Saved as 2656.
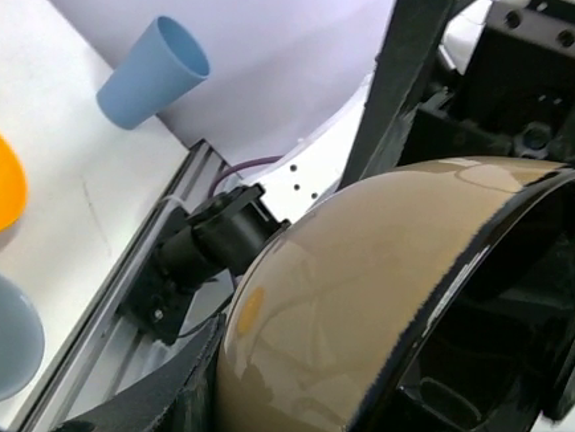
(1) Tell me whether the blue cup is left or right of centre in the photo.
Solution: left
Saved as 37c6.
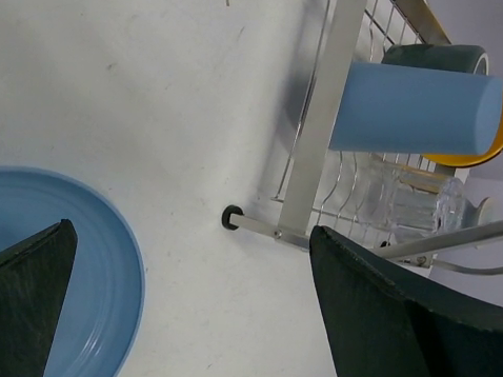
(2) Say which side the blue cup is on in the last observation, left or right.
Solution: right
